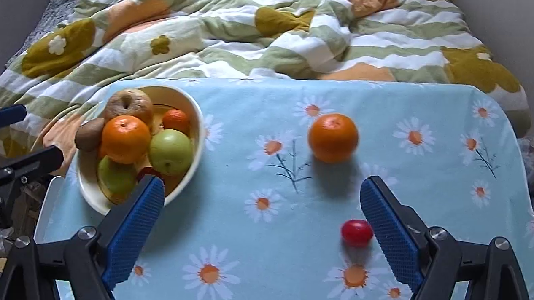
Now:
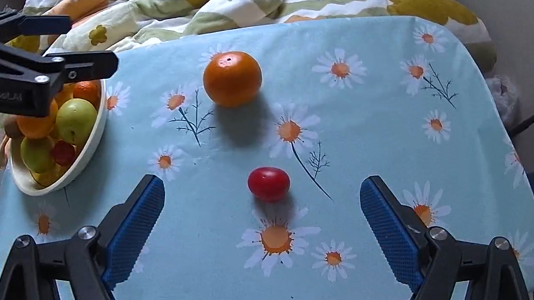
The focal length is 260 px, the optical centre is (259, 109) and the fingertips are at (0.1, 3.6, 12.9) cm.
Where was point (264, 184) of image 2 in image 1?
[355, 234]
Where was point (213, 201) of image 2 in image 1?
[306, 243]
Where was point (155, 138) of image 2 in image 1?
[253, 180]
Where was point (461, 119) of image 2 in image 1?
[499, 188]
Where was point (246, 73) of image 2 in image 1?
[350, 138]
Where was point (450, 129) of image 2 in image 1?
[490, 196]
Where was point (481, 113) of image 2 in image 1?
[515, 186]
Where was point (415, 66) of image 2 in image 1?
[471, 139]
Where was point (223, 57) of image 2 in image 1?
[329, 118]
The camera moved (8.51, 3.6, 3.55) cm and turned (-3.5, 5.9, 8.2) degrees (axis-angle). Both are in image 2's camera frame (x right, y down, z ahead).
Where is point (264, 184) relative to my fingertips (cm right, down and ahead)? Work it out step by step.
In image 1: (355, 234)
Lens distortion: too large to triangulate
Depth by eye ≈ 20.4 cm
Right of the camera ≈ 0.4 cm
Down from the camera ≈ 6.1 cm
Offset = (right, down, depth) - fingertips = (0.4, 6.1, 20.4) - (0.1, 3.6, 12.9) = (0.3, 2.5, 7.5) cm
Between the fingers? no
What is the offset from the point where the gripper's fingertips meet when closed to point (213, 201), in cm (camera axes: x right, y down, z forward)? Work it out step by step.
In image 1: (306, 243)
Lens distortion: too large to triangulate
Depth by eye ≈ 22.3 cm
Right of the camera ≈ -4.2 cm
Down from the camera ≈ 8.4 cm
Offset = (right, down, depth) - fingertips = (-4.2, 8.4, 22.3) - (0.1, 3.6, 12.9) = (-4.3, 4.8, 9.4) cm
Between the fingers? no
